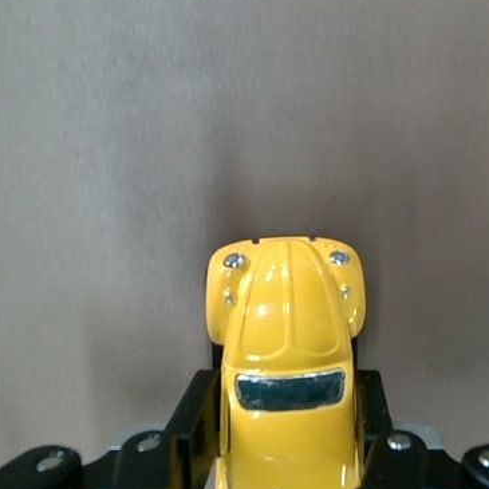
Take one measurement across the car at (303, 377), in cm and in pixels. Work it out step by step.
True size ≈ 3.4 cm
Edges: (220, 377), (354, 377)
Apparent size = 354 - 220 = 134 px
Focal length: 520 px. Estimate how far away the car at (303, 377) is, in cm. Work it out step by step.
Distance from the camera = focal length · true size / apparent size = 520 · 3.4 / 134 = 13.2 cm
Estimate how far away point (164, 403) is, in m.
0.165
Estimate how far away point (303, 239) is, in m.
0.146
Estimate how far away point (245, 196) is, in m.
0.162
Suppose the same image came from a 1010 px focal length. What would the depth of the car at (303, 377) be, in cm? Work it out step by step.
Distance from the camera = focal length · true size / apparent size = 1010 · 3.4 / 134 = 25.6 cm
